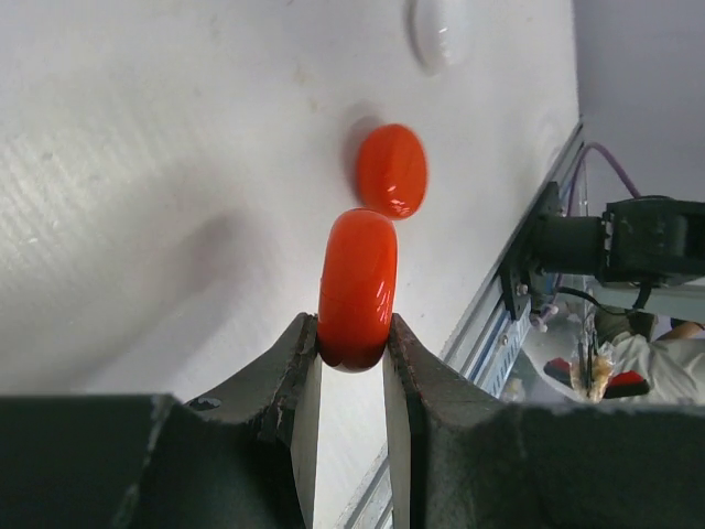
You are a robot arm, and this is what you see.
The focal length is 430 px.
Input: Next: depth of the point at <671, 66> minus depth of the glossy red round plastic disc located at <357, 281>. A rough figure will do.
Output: 46 cm
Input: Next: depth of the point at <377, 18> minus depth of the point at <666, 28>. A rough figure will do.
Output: -33 cm
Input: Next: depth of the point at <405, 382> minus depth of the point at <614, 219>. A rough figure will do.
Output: -32 cm
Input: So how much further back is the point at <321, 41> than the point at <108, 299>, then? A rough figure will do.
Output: 6 cm
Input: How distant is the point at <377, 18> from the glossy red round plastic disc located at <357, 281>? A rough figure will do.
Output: 18 cm
